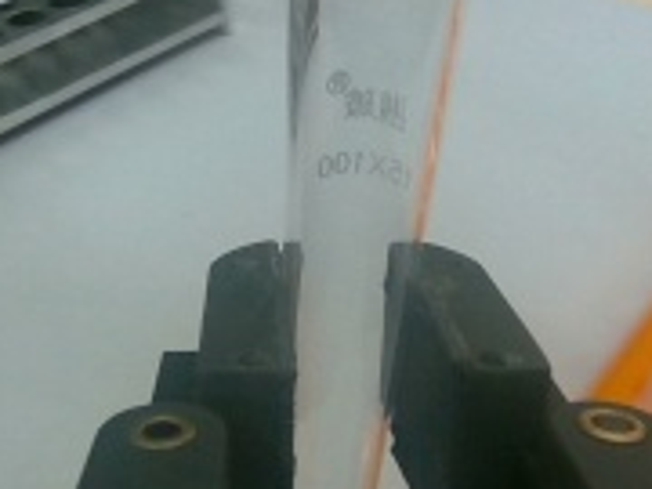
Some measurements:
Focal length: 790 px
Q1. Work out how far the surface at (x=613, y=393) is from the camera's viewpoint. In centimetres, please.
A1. 18.2 centimetres

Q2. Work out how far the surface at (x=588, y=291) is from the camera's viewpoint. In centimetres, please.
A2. 27.9 centimetres

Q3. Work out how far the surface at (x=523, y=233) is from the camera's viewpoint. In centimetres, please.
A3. 30.4 centimetres

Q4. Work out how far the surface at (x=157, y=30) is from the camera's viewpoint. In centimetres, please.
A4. 40.5 centimetres

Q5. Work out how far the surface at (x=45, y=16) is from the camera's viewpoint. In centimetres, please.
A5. 35.9 centimetres

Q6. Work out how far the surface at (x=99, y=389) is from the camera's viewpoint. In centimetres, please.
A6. 24.7 centimetres

